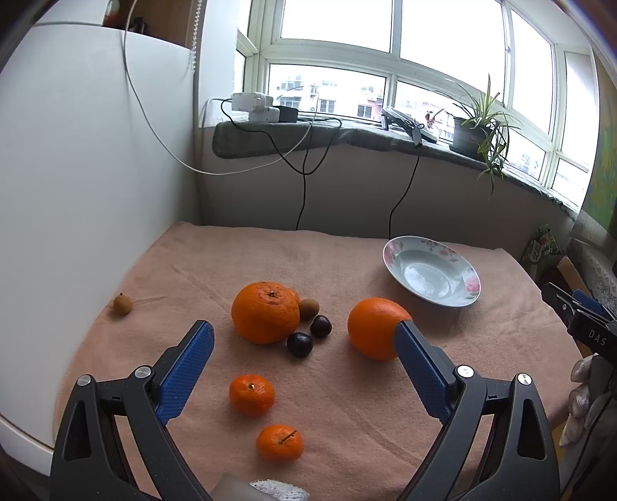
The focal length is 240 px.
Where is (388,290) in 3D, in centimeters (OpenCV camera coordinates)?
(12.7, 5.1, 33.8)

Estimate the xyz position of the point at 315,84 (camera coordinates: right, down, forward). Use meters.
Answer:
(0.061, -0.939, 1.042)

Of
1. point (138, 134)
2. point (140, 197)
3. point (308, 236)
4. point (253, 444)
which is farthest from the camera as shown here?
point (308, 236)

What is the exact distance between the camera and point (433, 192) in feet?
1.793

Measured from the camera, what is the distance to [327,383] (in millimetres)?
215

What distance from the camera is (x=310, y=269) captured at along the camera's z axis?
1.195 feet

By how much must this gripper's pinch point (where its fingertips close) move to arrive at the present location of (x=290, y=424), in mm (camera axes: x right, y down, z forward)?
(-12, 117, 45)

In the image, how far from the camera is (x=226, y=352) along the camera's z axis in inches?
9.20

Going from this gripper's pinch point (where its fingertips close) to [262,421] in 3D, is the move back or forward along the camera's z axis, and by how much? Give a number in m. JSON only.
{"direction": "forward", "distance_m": 0.045}

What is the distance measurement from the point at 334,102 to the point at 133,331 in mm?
1346

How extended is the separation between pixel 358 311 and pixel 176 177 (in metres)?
0.447

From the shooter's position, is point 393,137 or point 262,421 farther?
point 393,137

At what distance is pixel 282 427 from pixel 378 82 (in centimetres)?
145.7

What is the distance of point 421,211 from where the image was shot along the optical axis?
57.6cm

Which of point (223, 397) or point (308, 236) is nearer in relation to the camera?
point (223, 397)

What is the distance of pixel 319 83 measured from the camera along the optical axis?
103.6 centimetres

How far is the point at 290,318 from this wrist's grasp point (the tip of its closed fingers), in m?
0.118

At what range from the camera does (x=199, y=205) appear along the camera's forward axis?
0.578m

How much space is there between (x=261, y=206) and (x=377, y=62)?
1059 millimetres

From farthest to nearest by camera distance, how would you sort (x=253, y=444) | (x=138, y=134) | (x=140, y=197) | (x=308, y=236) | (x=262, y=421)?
(x=308, y=236) → (x=140, y=197) → (x=138, y=134) → (x=262, y=421) → (x=253, y=444)

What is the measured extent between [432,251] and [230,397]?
1.321 ft

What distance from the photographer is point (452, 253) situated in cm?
38.3

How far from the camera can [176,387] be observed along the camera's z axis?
69mm

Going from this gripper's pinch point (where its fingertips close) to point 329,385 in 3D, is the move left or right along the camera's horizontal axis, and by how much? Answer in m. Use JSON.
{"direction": "right", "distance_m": 0.025}

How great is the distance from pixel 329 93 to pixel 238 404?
138.1cm

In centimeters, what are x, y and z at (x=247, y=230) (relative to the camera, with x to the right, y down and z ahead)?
(-11.0, -5.1, 44.8)

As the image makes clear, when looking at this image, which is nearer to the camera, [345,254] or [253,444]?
[253,444]
